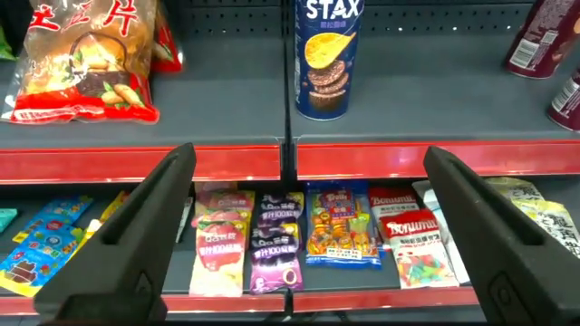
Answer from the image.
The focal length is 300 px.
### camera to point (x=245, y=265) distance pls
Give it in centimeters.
From the viewpoint of this photo, point (x=245, y=265) is 65.7 centimeters away.

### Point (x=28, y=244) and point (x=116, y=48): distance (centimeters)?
Taking depth into account, point (x=28, y=244) and point (x=116, y=48) are 66.4 centimeters apart.

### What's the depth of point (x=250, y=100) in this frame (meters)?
The range from the camera to point (x=250, y=100) is 0.389 meters.

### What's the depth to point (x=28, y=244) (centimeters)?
Looking through the camera, point (x=28, y=244) is about 72.5 centimeters away.

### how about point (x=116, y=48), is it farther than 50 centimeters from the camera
Nope.

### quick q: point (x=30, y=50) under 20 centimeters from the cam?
Nope.

